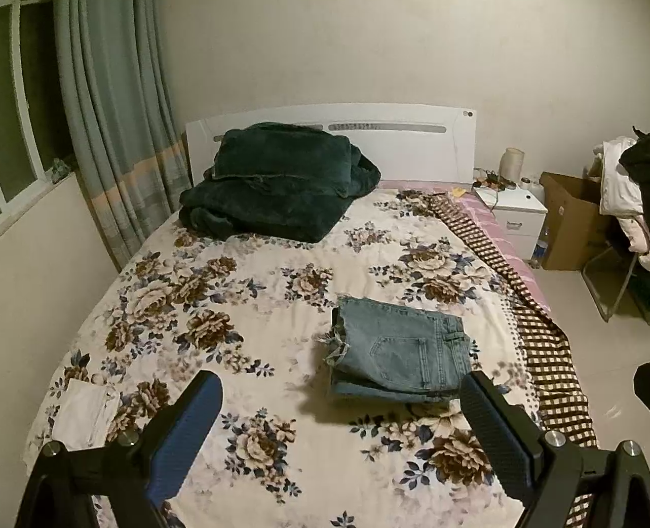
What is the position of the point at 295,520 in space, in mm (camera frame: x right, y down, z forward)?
(-77, 580, 525)

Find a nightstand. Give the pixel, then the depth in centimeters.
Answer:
(514, 211), 170.0 centimeters

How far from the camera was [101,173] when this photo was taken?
4.114 feet

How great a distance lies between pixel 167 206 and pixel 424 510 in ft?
6.874

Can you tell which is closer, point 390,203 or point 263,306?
point 263,306

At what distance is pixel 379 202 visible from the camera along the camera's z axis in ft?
5.558

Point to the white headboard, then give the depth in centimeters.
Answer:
[388,138], 177.0 centimeters

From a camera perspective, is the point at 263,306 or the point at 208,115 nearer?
the point at 263,306

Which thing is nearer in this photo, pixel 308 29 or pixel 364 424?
pixel 364 424

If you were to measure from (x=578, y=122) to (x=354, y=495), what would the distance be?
98.50 inches

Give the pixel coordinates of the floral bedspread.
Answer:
(256,305)

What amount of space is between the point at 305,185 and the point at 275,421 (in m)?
1.119

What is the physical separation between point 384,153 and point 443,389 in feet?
5.058

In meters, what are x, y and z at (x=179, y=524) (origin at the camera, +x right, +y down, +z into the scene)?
(-0.370, 0.619, 0.489)

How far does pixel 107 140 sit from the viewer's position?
4.062 ft

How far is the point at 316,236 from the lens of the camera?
140.7cm

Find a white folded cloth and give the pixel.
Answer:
(84, 414)

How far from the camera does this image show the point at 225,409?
0.765 metres

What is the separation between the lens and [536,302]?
971 millimetres

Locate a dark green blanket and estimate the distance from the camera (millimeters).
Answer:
[276,178], 1497 millimeters

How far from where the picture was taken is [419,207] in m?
1.628

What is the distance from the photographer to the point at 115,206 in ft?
4.536
